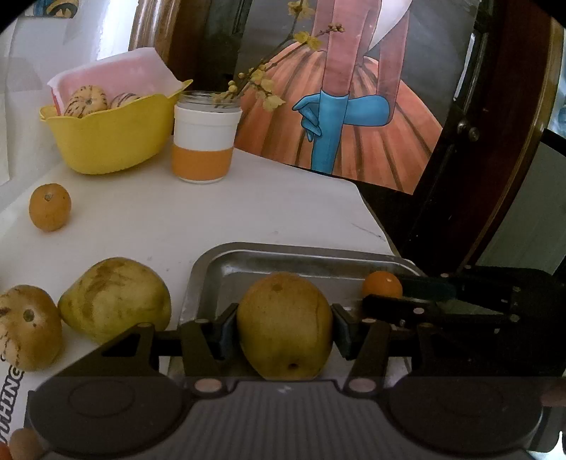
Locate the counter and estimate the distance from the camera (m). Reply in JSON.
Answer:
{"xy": [219, 212], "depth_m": 0.266}

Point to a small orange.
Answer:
[49, 206]

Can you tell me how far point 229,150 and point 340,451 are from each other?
31.5 centimetres

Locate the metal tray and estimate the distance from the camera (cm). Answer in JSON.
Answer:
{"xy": [301, 256], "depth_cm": 21.4}

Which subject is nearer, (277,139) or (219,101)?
(219,101)

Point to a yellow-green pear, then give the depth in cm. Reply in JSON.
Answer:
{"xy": [113, 299], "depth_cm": 10.3}

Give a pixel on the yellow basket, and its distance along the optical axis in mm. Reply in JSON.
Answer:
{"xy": [105, 141], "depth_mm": 220}

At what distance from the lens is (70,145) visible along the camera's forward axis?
20.7cm

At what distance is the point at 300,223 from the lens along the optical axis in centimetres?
28.6

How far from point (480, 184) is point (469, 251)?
0.202 m

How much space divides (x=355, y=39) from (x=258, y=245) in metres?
0.586

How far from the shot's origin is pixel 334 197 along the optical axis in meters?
0.362

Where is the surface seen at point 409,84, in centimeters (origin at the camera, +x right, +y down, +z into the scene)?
(32.9, -42.3, 53.7)

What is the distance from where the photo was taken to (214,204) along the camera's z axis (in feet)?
0.901

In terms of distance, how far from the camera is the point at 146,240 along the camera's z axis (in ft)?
0.675

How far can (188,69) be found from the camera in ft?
1.433

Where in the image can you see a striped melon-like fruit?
(26, 327)

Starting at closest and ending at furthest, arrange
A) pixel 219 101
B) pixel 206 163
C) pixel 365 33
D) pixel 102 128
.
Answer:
pixel 102 128 → pixel 219 101 → pixel 206 163 → pixel 365 33

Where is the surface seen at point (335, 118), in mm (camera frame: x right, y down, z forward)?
(127, -319, 597)

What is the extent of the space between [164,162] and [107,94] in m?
0.133

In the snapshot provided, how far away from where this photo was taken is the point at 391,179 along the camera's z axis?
0.713 metres

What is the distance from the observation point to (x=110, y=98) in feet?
0.698

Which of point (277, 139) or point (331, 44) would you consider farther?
point (277, 139)
